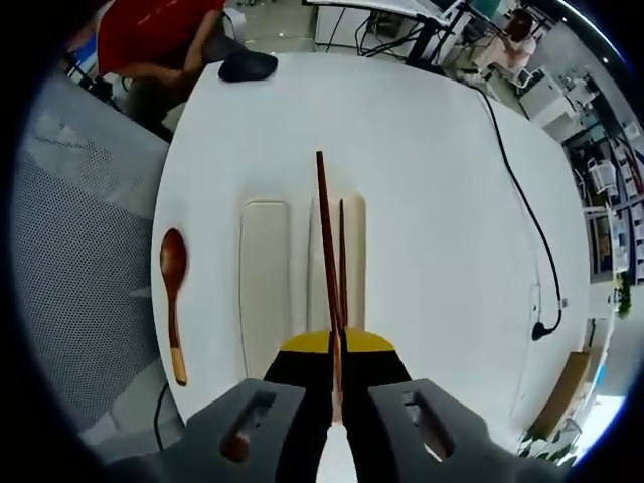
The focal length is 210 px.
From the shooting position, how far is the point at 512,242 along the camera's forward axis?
256 mm

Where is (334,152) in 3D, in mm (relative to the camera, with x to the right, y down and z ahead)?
(2, -98, 240)

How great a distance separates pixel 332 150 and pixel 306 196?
0.222 ft

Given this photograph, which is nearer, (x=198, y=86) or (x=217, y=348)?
(x=217, y=348)

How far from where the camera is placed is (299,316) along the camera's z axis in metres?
0.199

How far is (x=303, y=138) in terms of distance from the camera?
9.41 inches

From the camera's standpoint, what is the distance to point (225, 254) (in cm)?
20.2

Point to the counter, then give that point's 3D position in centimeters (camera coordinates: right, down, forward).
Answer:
[433, 201], at (12.6, -4.2, 24.5)

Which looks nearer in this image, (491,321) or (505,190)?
(491,321)

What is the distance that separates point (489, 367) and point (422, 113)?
413mm

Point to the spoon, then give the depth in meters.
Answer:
(173,302), 0.178 meters

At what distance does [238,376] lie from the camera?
0.578 ft

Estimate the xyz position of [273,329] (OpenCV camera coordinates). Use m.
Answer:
(-0.060, 0.095, 0.193)

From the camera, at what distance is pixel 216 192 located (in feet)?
0.699

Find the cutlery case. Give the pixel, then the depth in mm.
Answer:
(264, 282), 202 mm

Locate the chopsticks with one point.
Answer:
(328, 257)

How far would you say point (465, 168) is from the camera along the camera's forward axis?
26.6cm

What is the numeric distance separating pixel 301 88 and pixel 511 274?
1.411ft

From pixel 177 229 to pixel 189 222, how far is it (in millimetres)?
19

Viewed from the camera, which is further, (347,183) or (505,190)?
(505,190)

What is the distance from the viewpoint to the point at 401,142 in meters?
0.257
